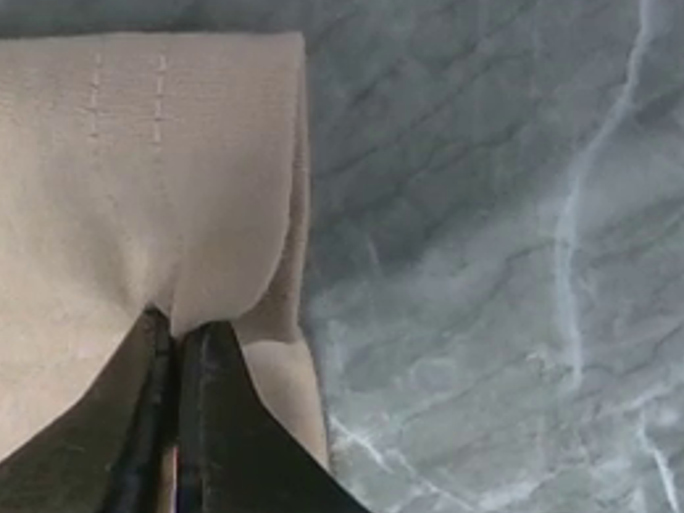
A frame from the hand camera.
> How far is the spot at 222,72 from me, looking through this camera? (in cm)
11.9 cm
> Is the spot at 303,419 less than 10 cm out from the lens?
No
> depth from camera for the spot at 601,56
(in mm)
127 mm
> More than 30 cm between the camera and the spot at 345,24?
No
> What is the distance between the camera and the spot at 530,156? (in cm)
13.6 cm
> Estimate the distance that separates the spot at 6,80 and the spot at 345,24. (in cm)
4.0 cm
